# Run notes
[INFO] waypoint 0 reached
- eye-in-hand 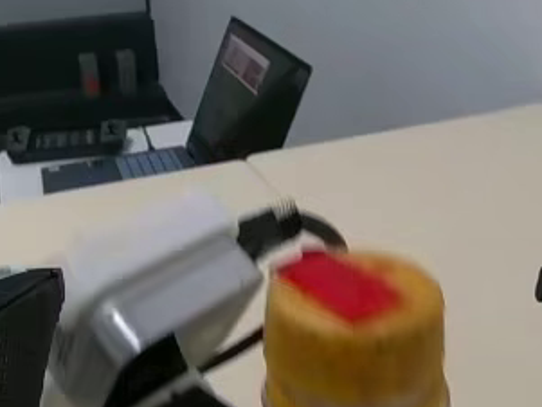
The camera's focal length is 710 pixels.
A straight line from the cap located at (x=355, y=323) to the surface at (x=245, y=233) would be 6.8 cm long.
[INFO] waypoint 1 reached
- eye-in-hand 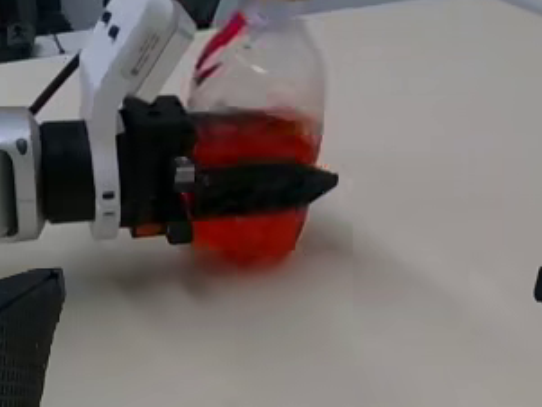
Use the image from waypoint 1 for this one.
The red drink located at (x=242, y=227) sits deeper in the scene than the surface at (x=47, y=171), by 4.8 cm.
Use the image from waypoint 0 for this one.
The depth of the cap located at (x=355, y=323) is 9.3 cm.
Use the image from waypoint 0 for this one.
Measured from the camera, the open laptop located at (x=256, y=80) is 92.1 cm away.
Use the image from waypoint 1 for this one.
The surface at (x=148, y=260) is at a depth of 37.8 cm.
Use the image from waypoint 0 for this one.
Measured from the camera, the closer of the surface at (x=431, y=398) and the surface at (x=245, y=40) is the surface at (x=431, y=398).
